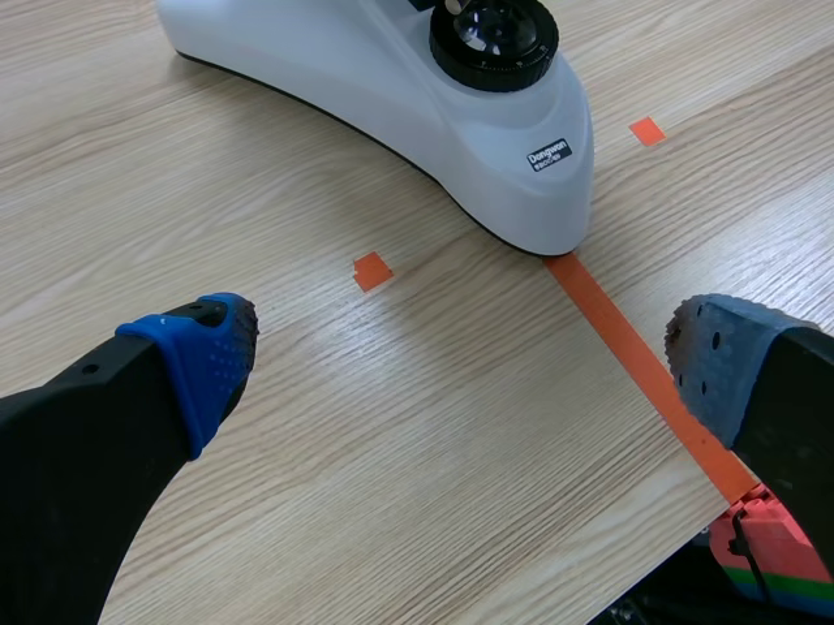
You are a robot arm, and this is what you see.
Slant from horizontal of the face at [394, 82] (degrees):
49
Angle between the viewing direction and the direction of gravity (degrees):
23
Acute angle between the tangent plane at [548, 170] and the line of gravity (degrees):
69
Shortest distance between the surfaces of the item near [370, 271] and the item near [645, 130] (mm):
194
